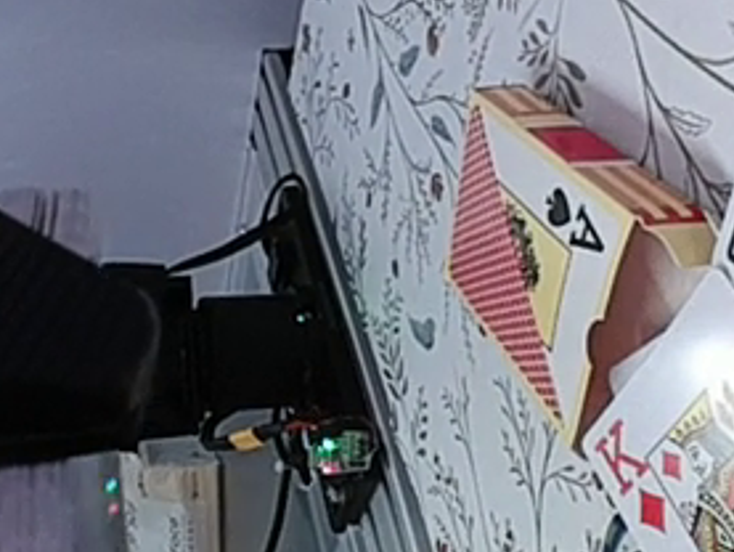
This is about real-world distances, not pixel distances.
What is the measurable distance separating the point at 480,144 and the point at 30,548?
0.707 ft

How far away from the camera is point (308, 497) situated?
53.3cm

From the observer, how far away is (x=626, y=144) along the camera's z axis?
0.229 meters

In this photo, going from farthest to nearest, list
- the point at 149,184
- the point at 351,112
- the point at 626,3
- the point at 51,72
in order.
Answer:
1. the point at 149,184
2. the point at 51,72
3. the point at 351,112
4. the point at 626,3

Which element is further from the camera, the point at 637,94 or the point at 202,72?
the point at 202,72

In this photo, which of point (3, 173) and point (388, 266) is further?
point (3, 173)

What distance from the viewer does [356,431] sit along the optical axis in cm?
41.2

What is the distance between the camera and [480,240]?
0.265m

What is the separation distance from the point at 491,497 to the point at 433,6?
182 mm

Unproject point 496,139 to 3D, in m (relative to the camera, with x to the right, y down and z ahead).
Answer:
(0.037, -0.038, 0.251)

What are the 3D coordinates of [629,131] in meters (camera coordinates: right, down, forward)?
(0.069, -0.036, 0.227)

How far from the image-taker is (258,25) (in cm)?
59.3

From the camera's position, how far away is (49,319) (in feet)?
0.237

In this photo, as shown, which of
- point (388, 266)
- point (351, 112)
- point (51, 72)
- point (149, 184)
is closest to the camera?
point (388, 266)

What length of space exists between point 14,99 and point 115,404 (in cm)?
58.0

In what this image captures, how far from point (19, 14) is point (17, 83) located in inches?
2.29

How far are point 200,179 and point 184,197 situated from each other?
2.3cm

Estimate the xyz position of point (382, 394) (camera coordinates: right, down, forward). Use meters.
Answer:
(0.008, 0.053, 0.411)

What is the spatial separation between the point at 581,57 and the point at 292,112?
32.0 centimetres

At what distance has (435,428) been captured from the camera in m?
0.356

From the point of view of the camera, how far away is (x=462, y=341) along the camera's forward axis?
1.082ft

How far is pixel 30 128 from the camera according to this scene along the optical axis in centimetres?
61.0
